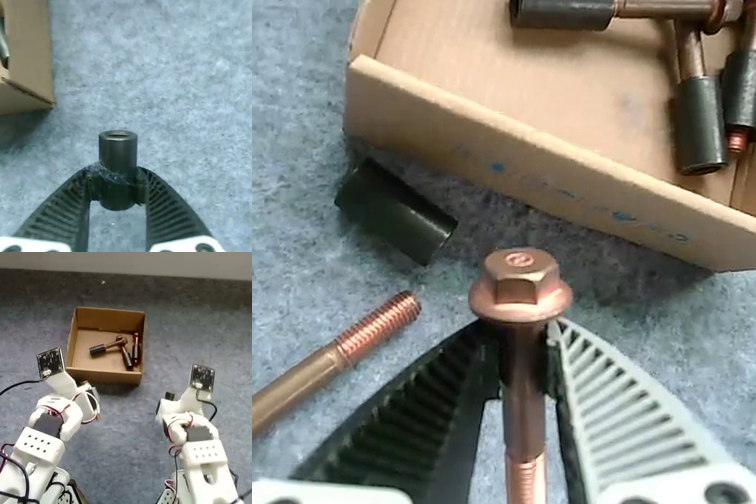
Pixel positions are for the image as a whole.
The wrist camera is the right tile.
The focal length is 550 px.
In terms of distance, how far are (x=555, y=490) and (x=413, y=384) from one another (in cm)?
10.5

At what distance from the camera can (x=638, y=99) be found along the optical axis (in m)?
0.21

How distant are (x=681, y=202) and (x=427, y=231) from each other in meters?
0.07

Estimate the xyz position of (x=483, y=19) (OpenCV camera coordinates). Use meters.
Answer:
(-0.007, -0.083, 0.196)

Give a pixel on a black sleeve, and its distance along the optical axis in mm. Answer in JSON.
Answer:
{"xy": [393, 211], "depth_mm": 166}

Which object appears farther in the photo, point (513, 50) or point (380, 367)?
point (513, 50)

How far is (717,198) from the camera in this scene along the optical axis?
220 mm

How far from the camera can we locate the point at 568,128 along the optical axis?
20.1 centimetres

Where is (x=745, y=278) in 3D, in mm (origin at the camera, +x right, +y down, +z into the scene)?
(99, 11, 220)

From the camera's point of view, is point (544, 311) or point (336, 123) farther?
point (336, 123)

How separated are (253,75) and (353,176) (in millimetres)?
47

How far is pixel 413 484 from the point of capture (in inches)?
3.20

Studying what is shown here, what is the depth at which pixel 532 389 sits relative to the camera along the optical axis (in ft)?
0.38

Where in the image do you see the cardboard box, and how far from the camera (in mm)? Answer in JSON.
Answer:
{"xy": [573, 190], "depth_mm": 164}

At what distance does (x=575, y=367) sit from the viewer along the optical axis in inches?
4.11

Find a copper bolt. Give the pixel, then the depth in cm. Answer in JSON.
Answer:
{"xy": [520, 289], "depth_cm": 10.7}

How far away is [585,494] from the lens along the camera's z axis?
0.07 meters

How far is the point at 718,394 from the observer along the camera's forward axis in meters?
0.21

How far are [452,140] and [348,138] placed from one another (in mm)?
44
